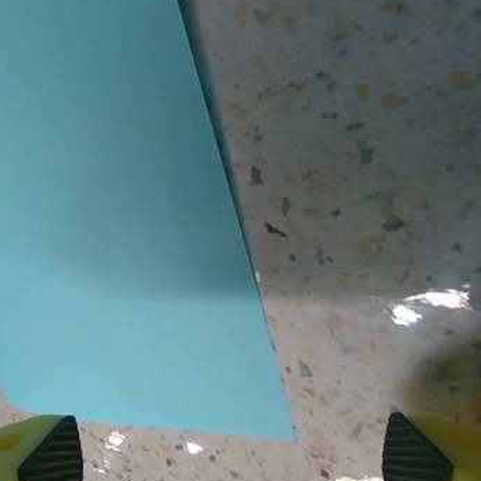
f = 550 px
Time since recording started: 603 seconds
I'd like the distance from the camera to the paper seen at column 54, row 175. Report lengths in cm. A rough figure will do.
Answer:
Approx. 12 centimetres.
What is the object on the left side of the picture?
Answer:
It is a flat blue sheet that looks like paper.
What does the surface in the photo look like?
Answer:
It is a shiny, pale speckled surface with brown and grey flecks.
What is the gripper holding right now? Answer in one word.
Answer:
Nothing
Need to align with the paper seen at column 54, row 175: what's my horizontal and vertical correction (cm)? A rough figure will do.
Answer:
Left: 4 centimetres and up: 3 centimetres.
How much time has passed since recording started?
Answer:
603 seconds have passed since recording started.
